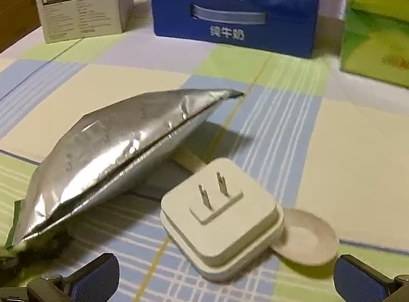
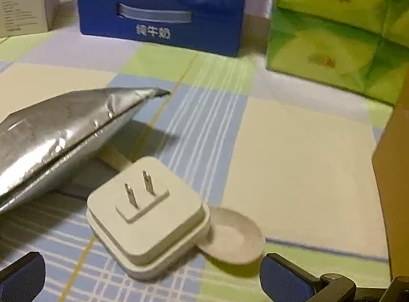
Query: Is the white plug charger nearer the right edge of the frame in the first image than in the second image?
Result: yes
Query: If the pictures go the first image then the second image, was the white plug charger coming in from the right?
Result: yes
